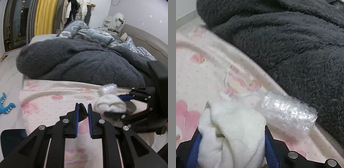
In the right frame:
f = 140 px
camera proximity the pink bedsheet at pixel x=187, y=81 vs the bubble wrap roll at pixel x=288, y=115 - the bubble wrap roll
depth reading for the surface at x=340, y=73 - 14 cm
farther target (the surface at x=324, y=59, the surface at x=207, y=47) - the surface at x=207, y=47
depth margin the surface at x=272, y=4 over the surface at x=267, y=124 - 5 cm
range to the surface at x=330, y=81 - 14 cm
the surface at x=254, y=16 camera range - 19 cm
